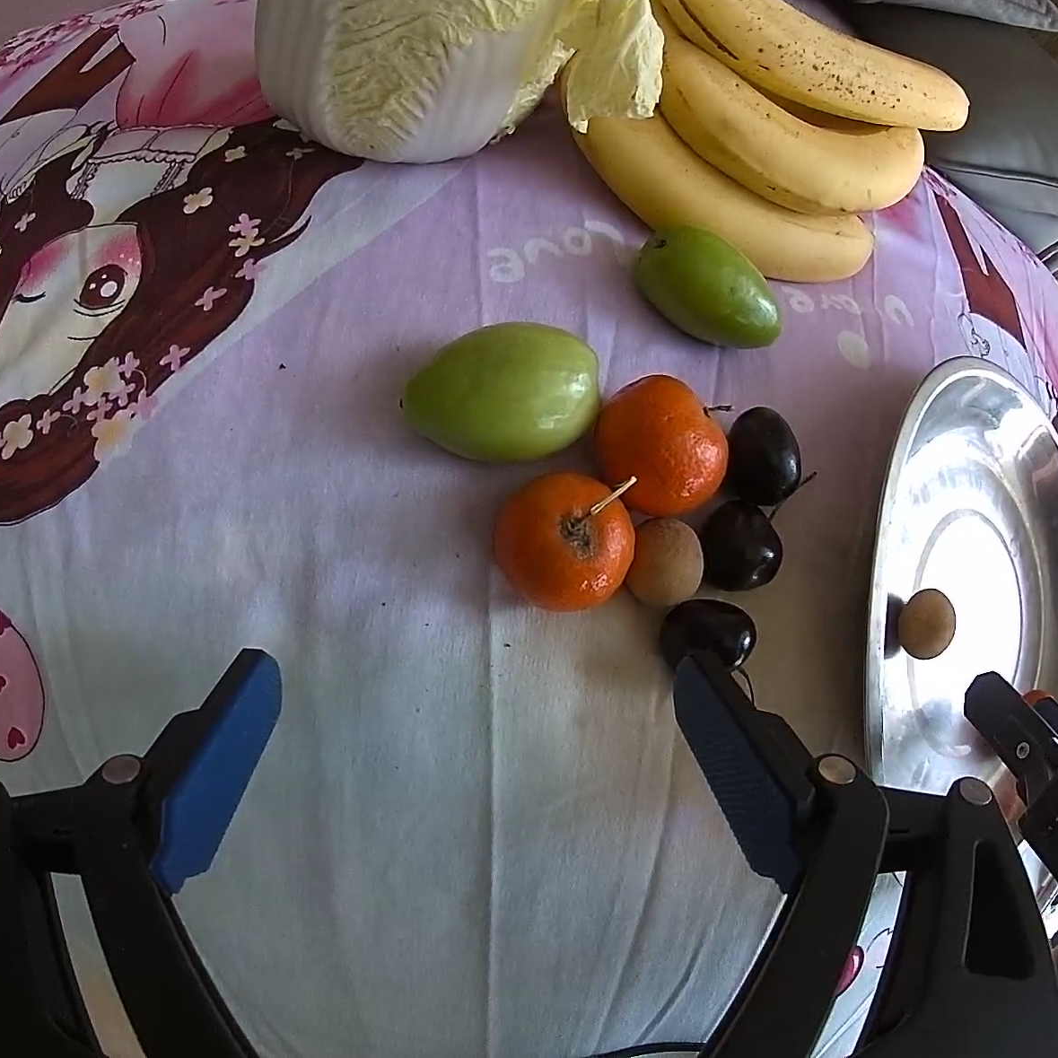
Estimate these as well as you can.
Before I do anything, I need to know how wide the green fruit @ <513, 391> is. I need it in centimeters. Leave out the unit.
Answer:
3.7
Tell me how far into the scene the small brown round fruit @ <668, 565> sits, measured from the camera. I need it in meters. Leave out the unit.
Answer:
0.147
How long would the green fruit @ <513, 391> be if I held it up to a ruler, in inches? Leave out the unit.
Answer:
2.1
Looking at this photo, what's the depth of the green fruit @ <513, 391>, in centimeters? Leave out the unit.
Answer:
13.8
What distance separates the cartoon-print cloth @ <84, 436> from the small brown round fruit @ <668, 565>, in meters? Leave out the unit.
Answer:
0.190
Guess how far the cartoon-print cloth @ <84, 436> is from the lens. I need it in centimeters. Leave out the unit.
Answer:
15.1
